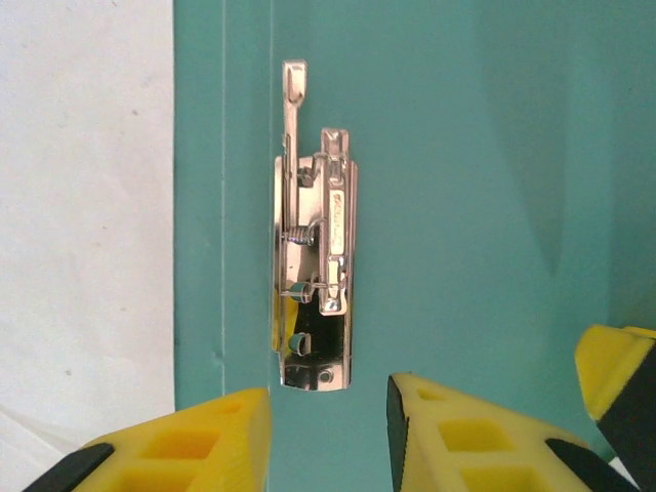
In the direction the gripper is pointing, how far off is the white file at (82, 205)? Use centimeters. Reply in plain English.
8.8 centimetres more.
Find the gripper-frame vertical offset from the pointing axis to the white file at (82, 205). Use centimeters. Reply in plain English.
Looks like 1.5 centimetres up.
Where do I need to move, side to side and up and down, to be pointing at the folder at (337, 220)? Use centimeters. Reply in plain English.
0.3 centimetres right and 1.1 centimetres up.
How much more must the gripper move forward for its fingers to be level with the folder at (337, 220)? Use centimeters. Reply in plain English.
Approximately 8.1 centimetres.
Tell me if the white file at (82, 205) is further right than the fingers.
Nope.
